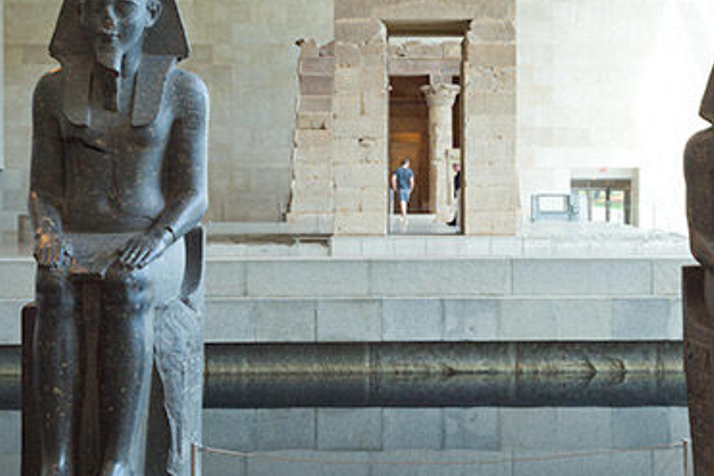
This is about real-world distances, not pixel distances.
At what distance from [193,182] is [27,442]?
126cm

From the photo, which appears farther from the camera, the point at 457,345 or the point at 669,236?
the point at 669,236

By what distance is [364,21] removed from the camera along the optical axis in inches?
503

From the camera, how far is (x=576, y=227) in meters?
18.4

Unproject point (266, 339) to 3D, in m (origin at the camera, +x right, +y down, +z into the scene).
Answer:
(-0.78, 0.88, 8.53)

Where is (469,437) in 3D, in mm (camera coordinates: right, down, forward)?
(800, 1417, 6843)

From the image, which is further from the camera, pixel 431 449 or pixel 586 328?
pixel 586 328

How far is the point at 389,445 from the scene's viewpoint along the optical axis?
264 inches

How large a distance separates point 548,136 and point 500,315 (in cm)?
1417

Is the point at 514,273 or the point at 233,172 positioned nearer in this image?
the point at 514,273

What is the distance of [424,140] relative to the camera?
28905 millimetres

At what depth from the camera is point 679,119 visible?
21.9 metres

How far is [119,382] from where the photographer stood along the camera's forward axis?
12.7ft

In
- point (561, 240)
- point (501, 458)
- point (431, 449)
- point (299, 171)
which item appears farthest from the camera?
point (299, 171)

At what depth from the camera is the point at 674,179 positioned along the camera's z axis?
855 inches

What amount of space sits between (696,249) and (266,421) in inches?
164

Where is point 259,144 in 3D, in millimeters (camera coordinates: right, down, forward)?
(-2255, -2194, 22684)

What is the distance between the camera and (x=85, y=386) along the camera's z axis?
3.92 m

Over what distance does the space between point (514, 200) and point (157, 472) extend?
9.31 m

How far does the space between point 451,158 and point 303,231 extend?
4.47 m

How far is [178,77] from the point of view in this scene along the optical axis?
4.21m

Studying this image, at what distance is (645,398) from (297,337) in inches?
119

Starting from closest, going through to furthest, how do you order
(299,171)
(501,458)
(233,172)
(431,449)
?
(501,458) < (431,449) < (299,171) < (233,172)
